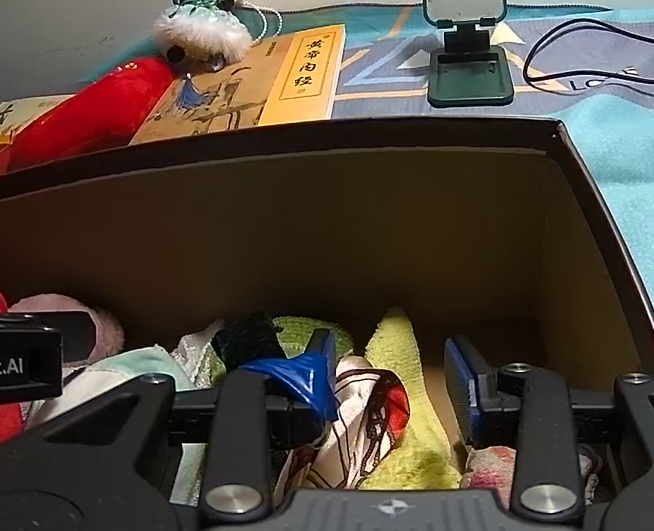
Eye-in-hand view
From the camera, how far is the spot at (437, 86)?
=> Approx. 42.2 centimeters.
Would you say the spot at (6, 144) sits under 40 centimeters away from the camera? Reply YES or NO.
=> NO.
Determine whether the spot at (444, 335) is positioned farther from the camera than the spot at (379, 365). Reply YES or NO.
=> YES.
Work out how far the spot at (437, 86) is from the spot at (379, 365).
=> Approx. 28.6 centimeters.
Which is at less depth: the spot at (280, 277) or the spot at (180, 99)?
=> The spot at (280, 277).
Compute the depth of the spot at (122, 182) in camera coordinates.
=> Approx. 22.9 centimeters.
